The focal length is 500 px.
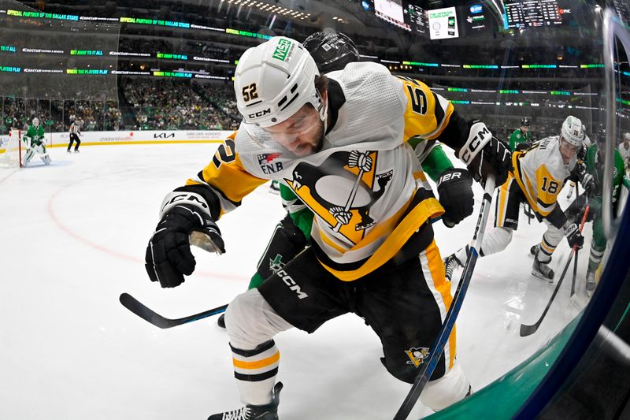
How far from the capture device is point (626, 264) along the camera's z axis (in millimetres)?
394

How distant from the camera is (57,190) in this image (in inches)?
236

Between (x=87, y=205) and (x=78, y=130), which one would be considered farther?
(x=78, y=130)

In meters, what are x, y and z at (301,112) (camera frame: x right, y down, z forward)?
(-0.03, -0.22, 1.14)

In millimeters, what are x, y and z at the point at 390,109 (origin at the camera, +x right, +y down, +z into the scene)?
(190, -250, 1239)

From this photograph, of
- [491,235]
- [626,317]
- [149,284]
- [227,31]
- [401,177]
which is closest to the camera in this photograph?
[626,317]

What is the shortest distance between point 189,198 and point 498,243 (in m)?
0.80

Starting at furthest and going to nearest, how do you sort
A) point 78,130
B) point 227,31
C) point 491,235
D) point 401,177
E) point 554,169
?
point 78,130, point 227,31, point 401,177, point 491,235, point 554,169

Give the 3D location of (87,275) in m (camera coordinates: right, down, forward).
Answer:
(-1.34, 0.39, 2.93)

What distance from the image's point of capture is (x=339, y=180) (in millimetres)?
1253

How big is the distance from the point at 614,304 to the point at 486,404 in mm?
159

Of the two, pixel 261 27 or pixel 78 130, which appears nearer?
pixel 261 27

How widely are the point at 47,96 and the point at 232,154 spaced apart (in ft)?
41.9

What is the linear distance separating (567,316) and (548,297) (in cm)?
12

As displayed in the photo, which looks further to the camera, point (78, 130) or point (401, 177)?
point (78, 130)

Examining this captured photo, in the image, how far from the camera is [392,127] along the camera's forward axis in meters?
1.25

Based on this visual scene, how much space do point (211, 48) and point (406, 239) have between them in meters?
12.0

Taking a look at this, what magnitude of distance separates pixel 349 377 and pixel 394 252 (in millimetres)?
723

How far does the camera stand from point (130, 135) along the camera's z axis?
14.0 metres

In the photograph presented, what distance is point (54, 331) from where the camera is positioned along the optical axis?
7.12 feet

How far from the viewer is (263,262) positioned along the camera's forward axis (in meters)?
2.19

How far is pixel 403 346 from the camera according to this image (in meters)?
1.28

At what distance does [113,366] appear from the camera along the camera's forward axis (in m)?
1.90
